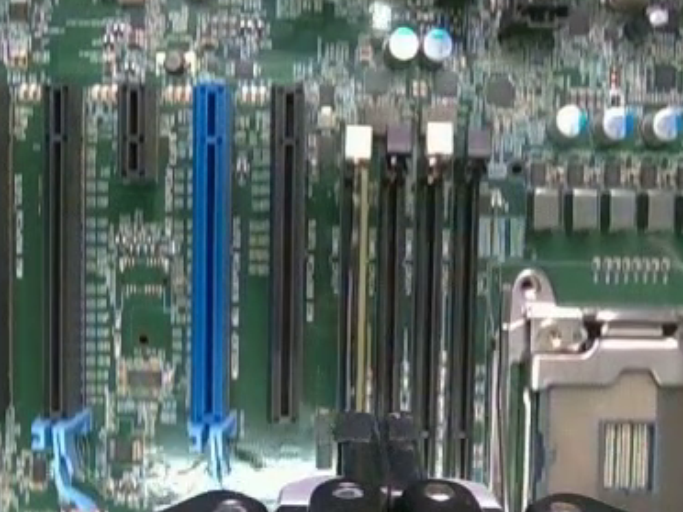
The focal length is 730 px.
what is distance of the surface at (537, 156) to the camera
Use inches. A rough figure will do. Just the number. 8
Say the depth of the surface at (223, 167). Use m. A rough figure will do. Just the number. 0.19
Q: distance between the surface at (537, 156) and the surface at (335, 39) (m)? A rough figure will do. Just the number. 0.06
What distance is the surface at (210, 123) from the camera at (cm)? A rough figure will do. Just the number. 19
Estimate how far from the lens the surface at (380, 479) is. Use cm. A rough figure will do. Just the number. 12
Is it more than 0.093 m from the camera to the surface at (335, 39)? Yes.
